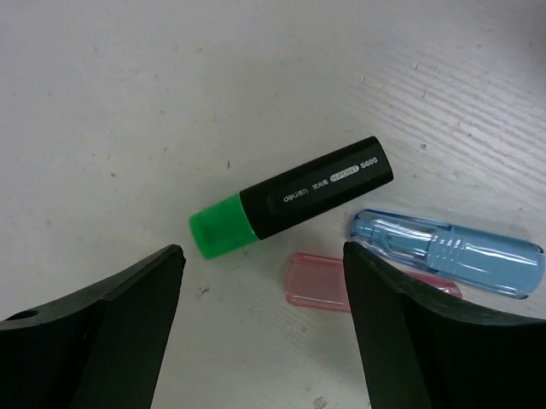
Prompt: How far must the arm move sideways so the gripper is aligned with the blue pen at <501, 264>? I need it in cm.
Response: The lateral offset of the blue pen at <501, 264> from the gripper fingertips is 10.9 centimeters to the right.

Prompt: Find the depth of the green cap at <220, 227>. I need it in cm.
Response: Measured from the camera, the green cap at <220, 227> is 17.1 centimeters away.

Prompt: Hey, is the hand aimed at the highlighter at <313, 187> to within about 4.4 centimeters?
Response: Yes

Prompt: How far left or right should I steer the arm to line up with the green cap at <220, 227>? I need it in cm.
Response: I need to move sideways to line up with the green cap at <220, 227>, and the move is 2.2 centimeters to the left.

